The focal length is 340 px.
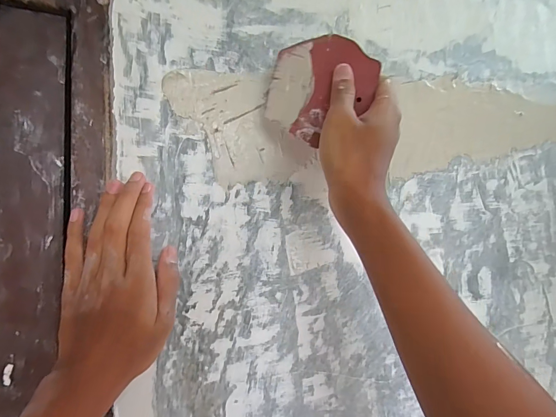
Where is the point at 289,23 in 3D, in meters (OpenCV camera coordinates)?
(0.011, -0.191, 0.348)

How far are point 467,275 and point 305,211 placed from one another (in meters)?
0.243

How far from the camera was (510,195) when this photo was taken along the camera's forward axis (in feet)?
1.516

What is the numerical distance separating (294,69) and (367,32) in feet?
0.431

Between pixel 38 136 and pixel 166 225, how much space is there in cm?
13.8

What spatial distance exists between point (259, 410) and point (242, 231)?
0.178 m

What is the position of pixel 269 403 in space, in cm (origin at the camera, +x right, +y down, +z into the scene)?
(-0.9, 19.5, 33.8)

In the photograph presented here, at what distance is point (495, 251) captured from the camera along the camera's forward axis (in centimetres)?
45.0

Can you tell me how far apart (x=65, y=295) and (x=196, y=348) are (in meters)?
0.121

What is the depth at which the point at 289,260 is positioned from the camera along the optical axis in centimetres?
34.9

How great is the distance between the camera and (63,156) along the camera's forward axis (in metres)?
0.308

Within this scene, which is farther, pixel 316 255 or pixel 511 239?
pixel 511 239

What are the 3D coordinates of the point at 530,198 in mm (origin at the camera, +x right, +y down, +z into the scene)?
(355, -14, 476)

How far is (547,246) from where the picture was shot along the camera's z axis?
1.601 feet

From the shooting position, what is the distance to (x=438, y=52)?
41.9 cm

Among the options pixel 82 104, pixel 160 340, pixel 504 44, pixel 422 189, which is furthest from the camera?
pixel 504 44

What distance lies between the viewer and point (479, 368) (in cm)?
19.6

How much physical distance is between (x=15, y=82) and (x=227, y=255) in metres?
0.239

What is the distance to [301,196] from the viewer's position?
0.355 metres

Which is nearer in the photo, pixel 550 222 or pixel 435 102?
pixel 435 102

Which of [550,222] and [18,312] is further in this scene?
[550,222]

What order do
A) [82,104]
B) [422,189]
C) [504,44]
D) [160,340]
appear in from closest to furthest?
[160,340] < [82,104] < [422,189] < [504,44]

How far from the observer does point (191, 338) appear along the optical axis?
1.025 ft
